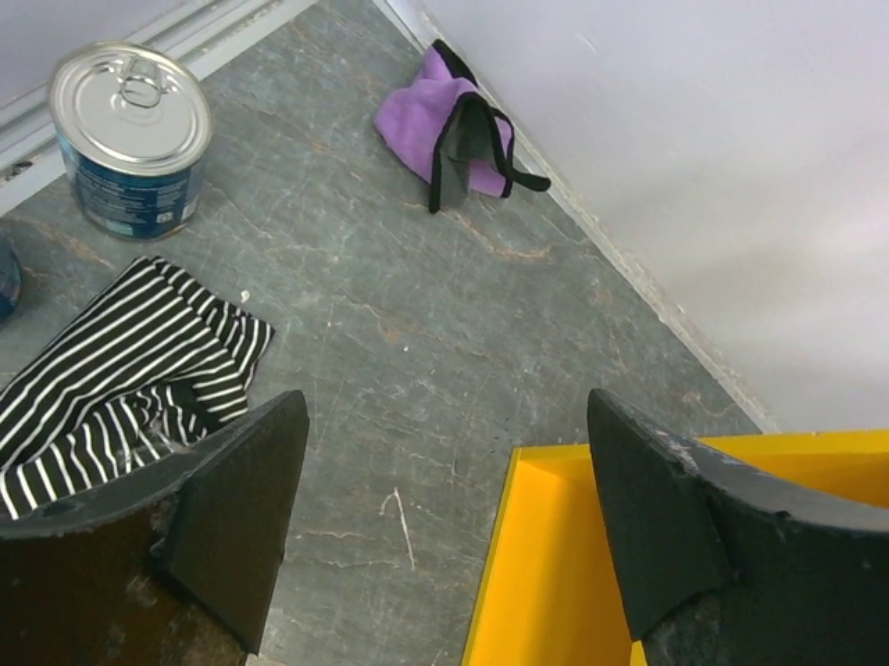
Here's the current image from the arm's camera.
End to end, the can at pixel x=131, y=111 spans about 12.9 cm.
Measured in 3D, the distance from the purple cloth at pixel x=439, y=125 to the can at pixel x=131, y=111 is 24.6 cm.
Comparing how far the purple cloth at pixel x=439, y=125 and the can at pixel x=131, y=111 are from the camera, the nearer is the can.
